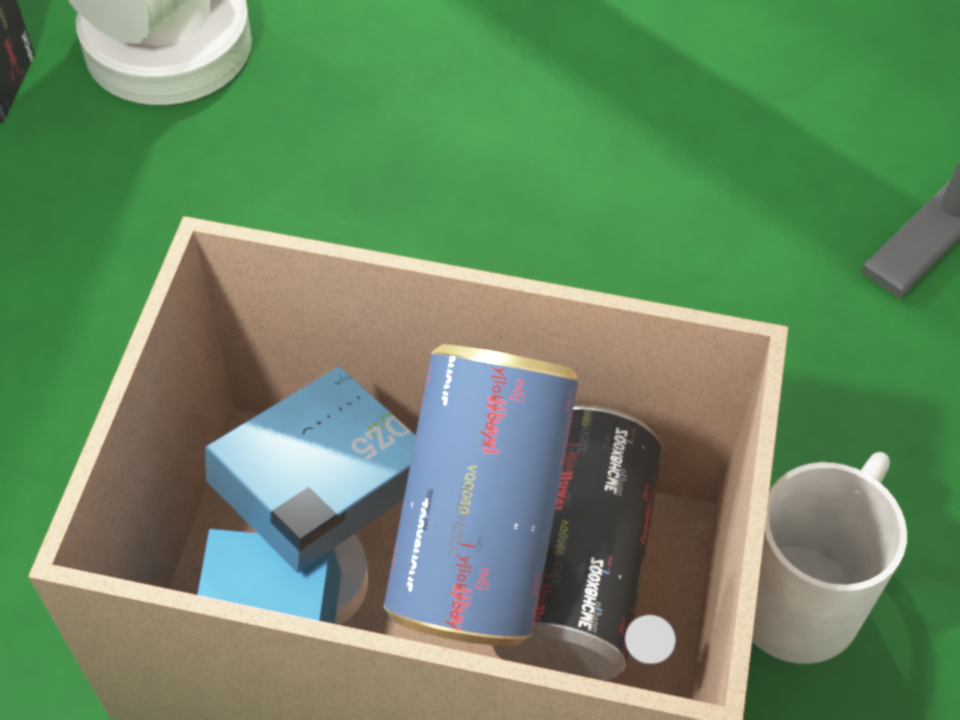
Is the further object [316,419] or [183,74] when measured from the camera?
[183,74]

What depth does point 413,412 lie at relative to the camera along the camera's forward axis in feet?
2.619

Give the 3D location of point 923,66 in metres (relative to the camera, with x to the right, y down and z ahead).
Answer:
(0.316, -0.209, 1.012)

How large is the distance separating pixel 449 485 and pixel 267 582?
143 mm

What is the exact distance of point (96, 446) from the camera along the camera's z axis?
0.631 m

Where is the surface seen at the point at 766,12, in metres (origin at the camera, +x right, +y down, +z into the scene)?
(0.210, -0.255, 1.040)

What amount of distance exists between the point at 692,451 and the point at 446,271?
0.180 metres

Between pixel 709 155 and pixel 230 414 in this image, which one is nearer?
pixel 230 414

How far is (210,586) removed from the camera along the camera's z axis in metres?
0.691

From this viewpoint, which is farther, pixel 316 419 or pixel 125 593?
pixel 316 419

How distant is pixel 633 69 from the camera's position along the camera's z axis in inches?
39.57

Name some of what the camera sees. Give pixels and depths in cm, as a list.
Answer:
- can (594, 547): 65.8 cm

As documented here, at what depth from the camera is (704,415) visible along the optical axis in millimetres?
738

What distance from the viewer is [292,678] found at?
24.75 inches

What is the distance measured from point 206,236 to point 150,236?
0.742 feet

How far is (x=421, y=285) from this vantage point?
697mm

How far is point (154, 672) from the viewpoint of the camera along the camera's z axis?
2.172ft

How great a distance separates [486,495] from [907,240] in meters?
0.435
